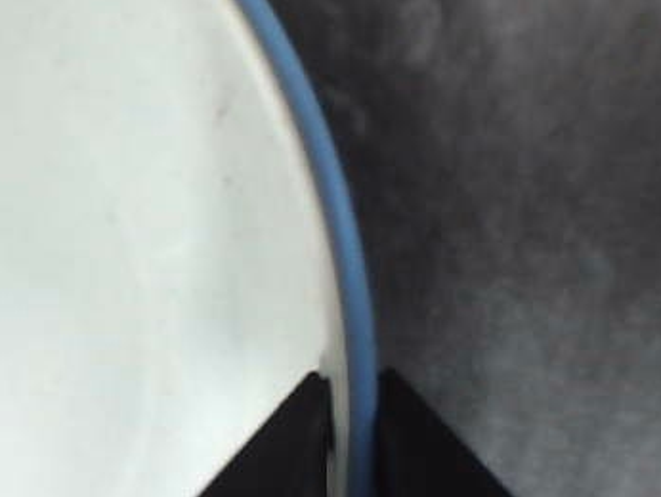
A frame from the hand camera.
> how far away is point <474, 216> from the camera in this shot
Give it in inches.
5.9
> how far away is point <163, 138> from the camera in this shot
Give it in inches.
6.0
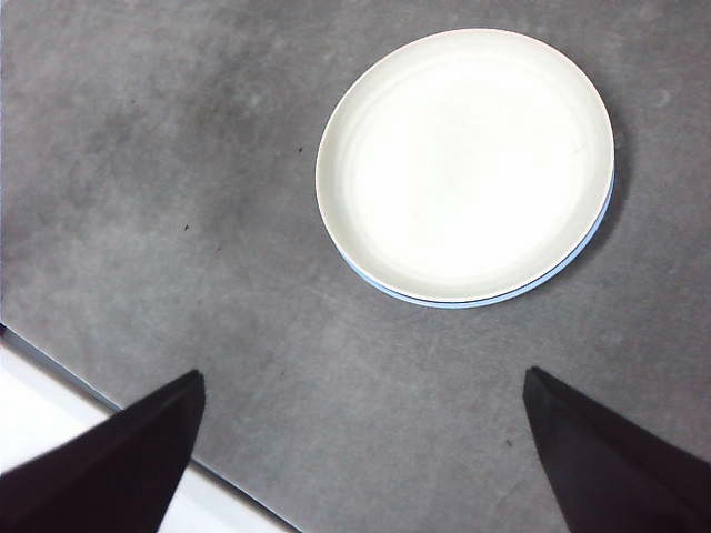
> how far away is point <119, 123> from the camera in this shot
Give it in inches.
20.4
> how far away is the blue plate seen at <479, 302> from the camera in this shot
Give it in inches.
12.8
